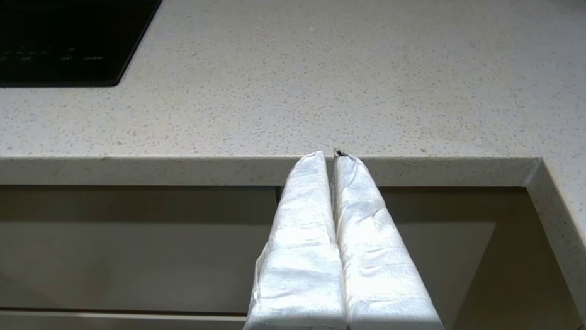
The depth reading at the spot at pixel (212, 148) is 34 centimeters.
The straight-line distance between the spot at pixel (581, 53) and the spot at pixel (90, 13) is 56 centimeters.
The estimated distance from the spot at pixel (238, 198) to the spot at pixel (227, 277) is 16 centimeters.
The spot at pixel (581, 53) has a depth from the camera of 43 centimeters.
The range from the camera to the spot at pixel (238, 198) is 38 centimeters.
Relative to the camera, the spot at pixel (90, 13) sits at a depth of 50 centimeters.
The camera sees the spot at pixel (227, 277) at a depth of 50 centimeters.
